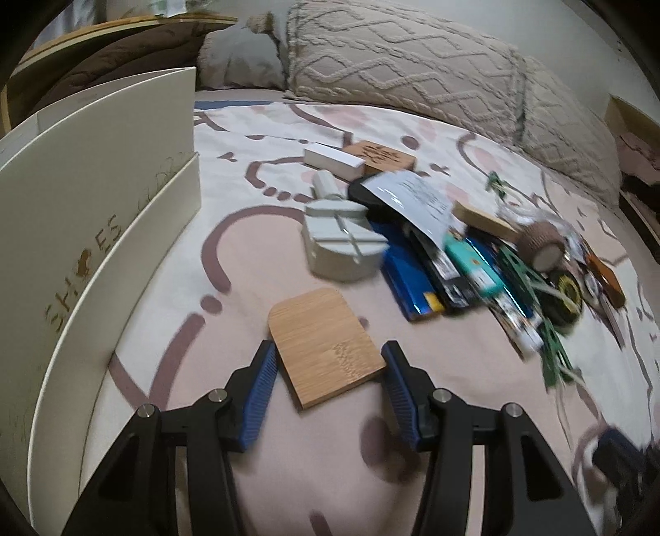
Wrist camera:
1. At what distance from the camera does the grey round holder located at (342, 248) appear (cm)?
It's 14.3 centimetres away.
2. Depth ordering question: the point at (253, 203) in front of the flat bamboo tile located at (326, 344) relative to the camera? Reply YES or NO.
NO
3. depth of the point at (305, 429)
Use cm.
It's 9.6 centimetres away.
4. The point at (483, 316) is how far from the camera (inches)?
About 5.6 inches from the camera.
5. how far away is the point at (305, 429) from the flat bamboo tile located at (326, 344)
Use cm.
They're about 3.9 centimetres apart.
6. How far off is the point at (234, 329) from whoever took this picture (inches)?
The camera is 4.9 inches from the point at (234, 329).
